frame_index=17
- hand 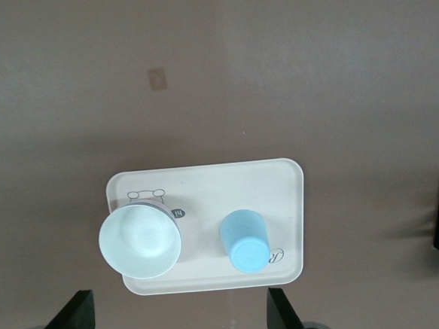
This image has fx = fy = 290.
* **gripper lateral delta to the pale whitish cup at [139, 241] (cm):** left by 8.7
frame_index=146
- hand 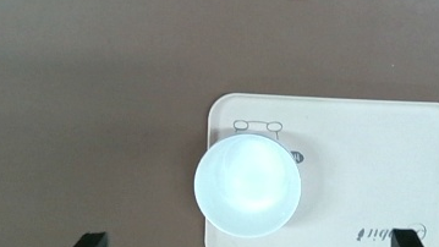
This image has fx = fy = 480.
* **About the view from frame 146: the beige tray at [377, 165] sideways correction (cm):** right by 12.6
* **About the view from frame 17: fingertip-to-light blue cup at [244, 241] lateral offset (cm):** right by 7.0
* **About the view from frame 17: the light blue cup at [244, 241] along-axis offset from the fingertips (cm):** 23.0
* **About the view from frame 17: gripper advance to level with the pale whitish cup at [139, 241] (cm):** 30.1
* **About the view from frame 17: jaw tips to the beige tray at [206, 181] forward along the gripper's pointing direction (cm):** 29.8
